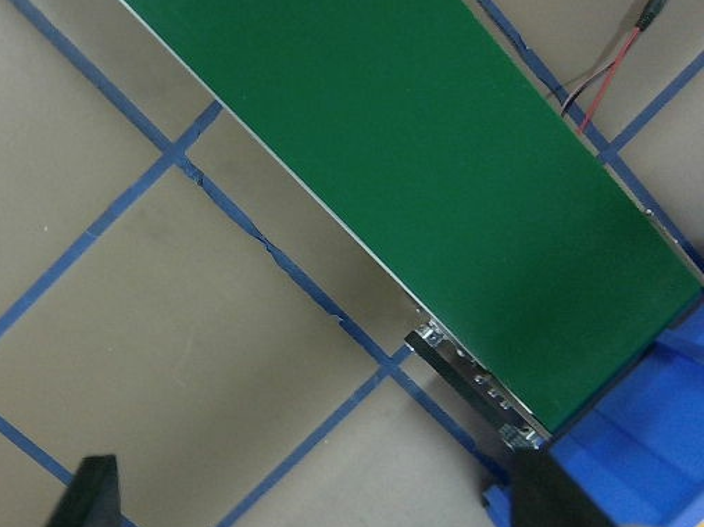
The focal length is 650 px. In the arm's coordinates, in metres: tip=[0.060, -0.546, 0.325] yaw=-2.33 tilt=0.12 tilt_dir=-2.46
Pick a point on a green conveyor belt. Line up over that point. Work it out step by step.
Green conveyor belt: at (310, 14)
Going straight down, the gripper lands at: (227, 255)
Offset right in the image ≈ 0.049 m
Offset up in the image ≈ 0.160 m
Image right, in the arm's axes = (cos(yaw), sin(yaw)) = (cos(-2.33), sin(-2.33)) = (-0.688, -0.725)
Image up, in the arm's axes = (-sin(yaw), cos(yaw)) = (0.725, -0.688)
Move = offset right × image right + offset up × image up = 0.049 × (-0.688, -0.725) + 0.160 × (0.725, -0.688) = (0.082, -0.146) m
Goal = tip + move = (0.060, -0.546) + (0.082, -0.146) = (0.142, -0.692) m
Distance to move = √(0.082² + (-0.146)²) = 0.167 m
Already lined up (within 0.02 m)? 0.167 ≥ 0.02, so no
